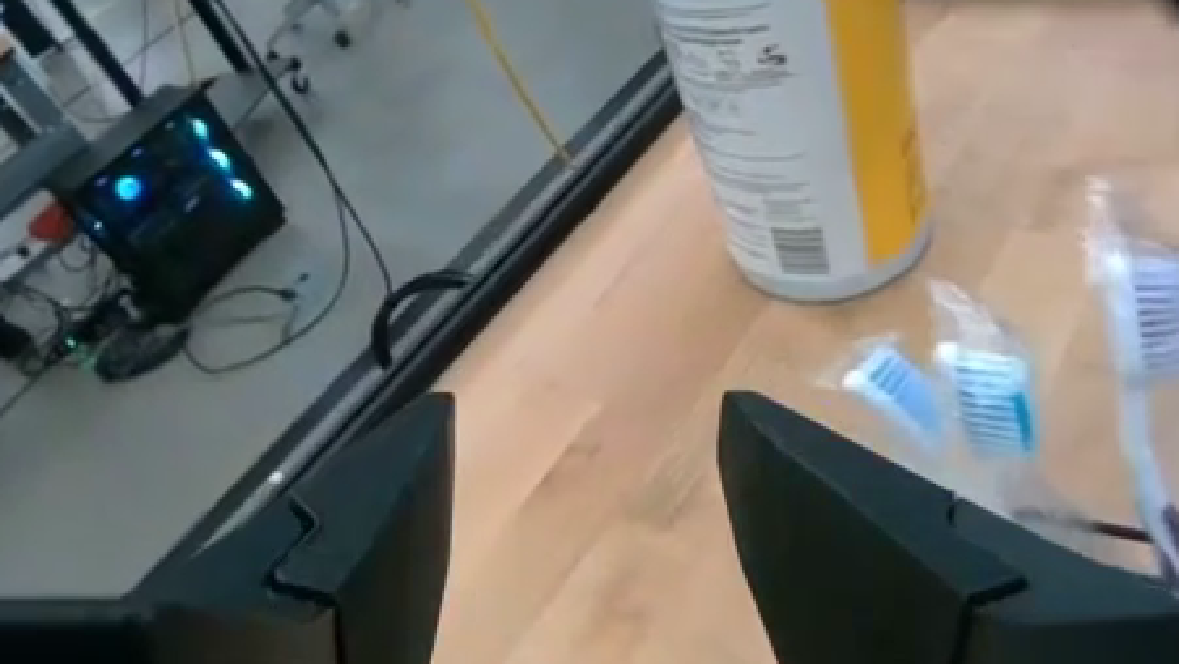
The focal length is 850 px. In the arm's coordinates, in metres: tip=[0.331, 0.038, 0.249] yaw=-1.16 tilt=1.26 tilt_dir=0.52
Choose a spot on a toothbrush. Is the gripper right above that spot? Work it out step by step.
Toothbrush: pixel (1151, 278)
Going straight down, the gripper lands: below the picture
Offset right in the picture ≈ 0.110 m
Offset up in the picture ≈ 0.065 m
Picture right, in the arm's axes = (cos(yaw), sin(yaw)) = (cos(-1.16), sin(-1.16)) = (0.399, -0.917)
Picture up, in the arm's axes = (-sin(yaw), cos(yaw)) = (0.917, 0.399)
Move = offset right * picture right + offset up * picture up = 0.110 * (0.399, -0.917) + 0.065 * (0.917, 0.399) = (0.103, -0.075) m
New position = tip + move = (0.331, 0.038) + (0.103, -0.075) = (0.434, -0.037) m
Length of the move = sqrt(0.103^2 + (-0.075)^2) = 0.127 m
Lined up (within 0.02 m)? 0.127 >= 0.02, so no
